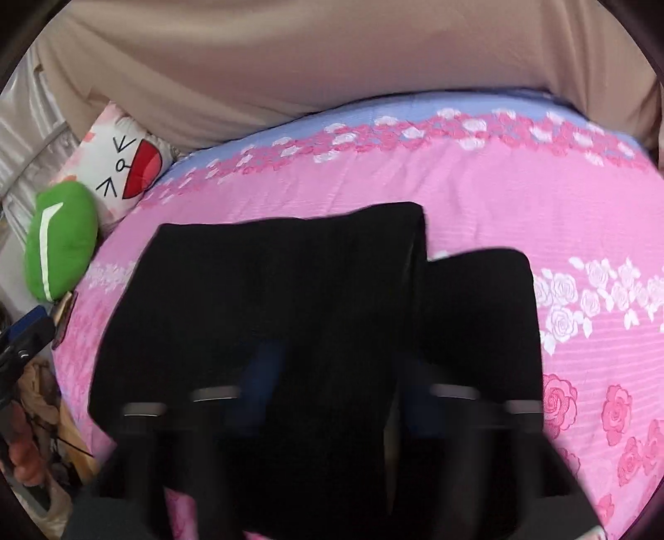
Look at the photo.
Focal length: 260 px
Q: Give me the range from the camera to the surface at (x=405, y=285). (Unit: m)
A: 0.138 m.
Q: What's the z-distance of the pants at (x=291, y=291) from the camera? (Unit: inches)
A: 6.4 in.
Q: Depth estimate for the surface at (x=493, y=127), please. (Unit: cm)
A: 25.0 cm.
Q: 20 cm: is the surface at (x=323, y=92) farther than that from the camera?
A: Yes.
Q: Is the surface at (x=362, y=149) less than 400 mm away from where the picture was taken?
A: Yes.
